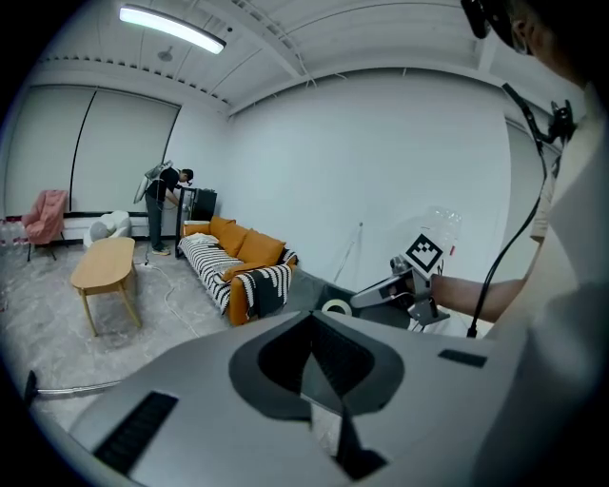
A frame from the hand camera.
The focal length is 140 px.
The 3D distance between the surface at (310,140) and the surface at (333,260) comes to 126 cm.
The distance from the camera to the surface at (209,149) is 214 cm.
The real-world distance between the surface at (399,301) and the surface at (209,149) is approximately 333 cm.
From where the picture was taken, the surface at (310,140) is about 134 cm away.
